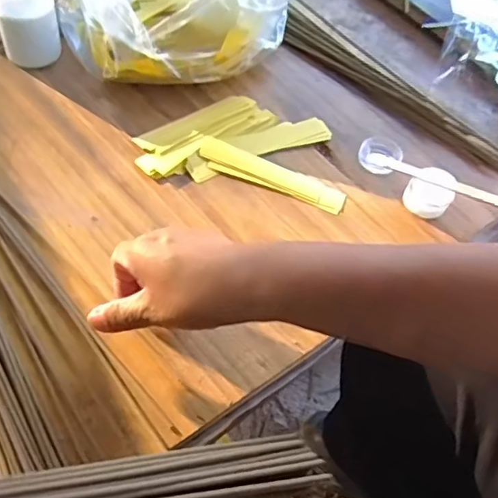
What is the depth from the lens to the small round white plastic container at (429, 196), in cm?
45.0
